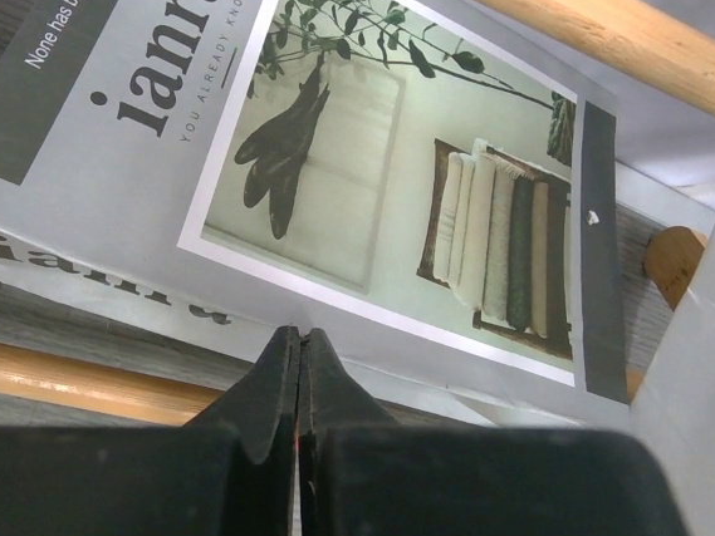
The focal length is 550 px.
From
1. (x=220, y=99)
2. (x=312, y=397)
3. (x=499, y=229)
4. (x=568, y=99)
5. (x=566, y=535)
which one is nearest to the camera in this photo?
(x=566, y=535)

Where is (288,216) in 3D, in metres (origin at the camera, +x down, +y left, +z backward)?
(-0.016, 0.021, -0.163)

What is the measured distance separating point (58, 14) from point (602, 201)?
0.209 m

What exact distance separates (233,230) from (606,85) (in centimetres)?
17.8

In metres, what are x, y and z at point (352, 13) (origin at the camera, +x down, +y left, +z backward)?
(-0.094, 0.002, -0.200)

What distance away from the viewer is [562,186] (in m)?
0.226

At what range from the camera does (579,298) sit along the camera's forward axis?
20.9cm

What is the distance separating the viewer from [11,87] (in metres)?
0.131

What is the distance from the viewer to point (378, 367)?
16.4 cm

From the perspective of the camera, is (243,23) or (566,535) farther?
(243,23)

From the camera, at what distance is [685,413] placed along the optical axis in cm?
18.2

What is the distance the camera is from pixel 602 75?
0.769 ft

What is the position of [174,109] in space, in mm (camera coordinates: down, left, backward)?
(-46, 53, -154)

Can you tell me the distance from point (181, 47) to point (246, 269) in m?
0.072

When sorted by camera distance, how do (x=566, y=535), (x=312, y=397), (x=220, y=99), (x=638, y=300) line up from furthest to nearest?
(x=638, y=300) > (x=220, y=99) > (x=312, y=397) > (x=566, y=535)

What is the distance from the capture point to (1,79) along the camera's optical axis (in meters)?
0.130

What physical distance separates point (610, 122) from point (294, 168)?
15.8 centimetres

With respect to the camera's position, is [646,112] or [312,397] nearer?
[312,397]

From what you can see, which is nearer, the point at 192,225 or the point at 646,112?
the point at 192,225

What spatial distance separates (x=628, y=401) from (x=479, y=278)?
0.069m

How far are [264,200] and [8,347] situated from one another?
92 millimetres

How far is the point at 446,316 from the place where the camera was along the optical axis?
0.180 metres

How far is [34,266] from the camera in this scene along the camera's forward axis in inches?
5.42
